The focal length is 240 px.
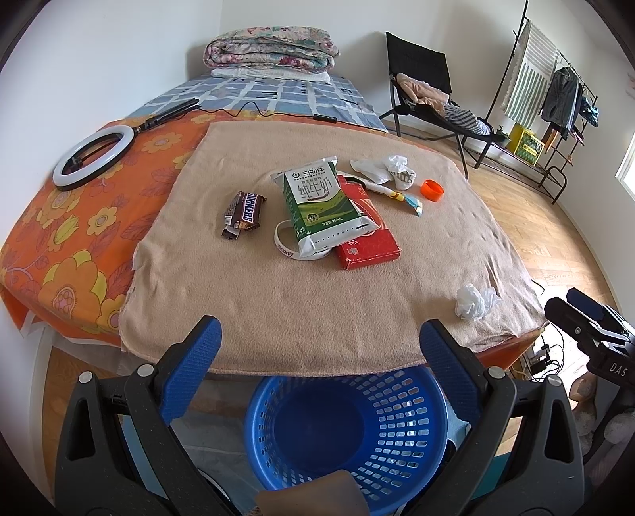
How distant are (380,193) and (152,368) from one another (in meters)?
0.386

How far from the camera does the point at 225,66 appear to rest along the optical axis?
3.198 feet

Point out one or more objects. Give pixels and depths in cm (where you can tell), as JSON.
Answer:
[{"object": "blue plastic basket", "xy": [396, 433], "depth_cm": 30.5}, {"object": "ring light", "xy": [93, 157]}, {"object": "folded quilt", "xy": [274, 49], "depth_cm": 95.3}, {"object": "orange floral sheet", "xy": [71, 222]}, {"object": "flat red box", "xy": [367, 238], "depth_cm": 29.7}, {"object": "tan blanket", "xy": [317, 302], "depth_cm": 25.5}]

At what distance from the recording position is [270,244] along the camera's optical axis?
11.35 inches

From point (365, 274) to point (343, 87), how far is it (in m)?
1.270

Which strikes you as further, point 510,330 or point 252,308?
point 510,330

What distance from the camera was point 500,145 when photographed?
144.4cm

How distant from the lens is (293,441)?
1.213ft

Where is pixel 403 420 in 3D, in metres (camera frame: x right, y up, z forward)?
(0.134, -0.270, 0.304)

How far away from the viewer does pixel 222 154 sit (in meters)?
0.404

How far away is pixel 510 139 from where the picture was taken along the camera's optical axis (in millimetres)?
1415

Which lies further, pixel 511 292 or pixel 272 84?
pixel 272 84

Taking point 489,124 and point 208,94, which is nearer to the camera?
point 208,94

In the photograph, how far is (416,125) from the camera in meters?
1.734

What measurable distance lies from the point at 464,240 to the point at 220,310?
0.393 meters

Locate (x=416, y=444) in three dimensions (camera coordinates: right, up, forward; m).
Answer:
(0.139, -0.274, 0.243)

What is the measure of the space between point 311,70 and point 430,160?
97.3 cm

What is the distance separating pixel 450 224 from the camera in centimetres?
39.9
